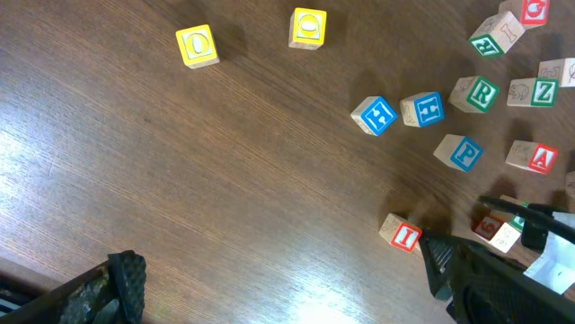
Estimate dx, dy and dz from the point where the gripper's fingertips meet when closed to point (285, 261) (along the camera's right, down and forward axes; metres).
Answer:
(-0.002, 0.085, 0.254)

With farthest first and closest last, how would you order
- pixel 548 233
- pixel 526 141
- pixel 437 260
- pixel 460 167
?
pixel 526 141 → pixel 460 167 → pixel 437 260 → pixel 548 233

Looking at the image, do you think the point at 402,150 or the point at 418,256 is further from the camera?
the point at 418,256

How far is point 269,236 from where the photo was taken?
0.34 metres

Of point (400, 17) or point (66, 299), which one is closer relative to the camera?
point (66, 299)

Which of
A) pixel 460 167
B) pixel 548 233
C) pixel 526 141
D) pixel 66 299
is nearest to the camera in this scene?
pixel 66 299

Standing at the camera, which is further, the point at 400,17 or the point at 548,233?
the point at 400,17

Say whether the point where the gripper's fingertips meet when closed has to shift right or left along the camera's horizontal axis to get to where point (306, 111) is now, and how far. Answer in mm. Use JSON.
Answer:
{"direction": "right", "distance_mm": 22}

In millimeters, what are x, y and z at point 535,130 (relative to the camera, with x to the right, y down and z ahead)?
(310, -41, 361)

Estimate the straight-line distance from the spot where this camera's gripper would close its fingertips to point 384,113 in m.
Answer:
0.24

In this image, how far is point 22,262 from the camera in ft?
1.01

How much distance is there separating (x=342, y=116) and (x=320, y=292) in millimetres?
218

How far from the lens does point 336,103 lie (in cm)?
32.1

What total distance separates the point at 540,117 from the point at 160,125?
450 mm

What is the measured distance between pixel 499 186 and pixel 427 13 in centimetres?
23.4

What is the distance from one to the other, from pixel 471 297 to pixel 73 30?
35.8 cm

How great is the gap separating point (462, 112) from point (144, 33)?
0.36m

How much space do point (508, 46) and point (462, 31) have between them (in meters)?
0.05

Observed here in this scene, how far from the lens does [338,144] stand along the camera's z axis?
1.085 feet

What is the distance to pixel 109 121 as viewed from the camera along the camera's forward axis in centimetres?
29.3

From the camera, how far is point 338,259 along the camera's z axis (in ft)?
1.18

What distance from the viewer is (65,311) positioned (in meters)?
0.06

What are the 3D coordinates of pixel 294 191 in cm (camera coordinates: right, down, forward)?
(0.7, 3.3, 33.4)

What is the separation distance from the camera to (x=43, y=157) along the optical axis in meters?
0.29

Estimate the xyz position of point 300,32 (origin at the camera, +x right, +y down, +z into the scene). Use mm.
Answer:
(12, -122, 273)

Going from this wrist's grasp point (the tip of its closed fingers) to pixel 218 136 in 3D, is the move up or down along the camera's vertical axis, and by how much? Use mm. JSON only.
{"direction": "up", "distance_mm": 61}

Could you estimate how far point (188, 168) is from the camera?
12.34 inches
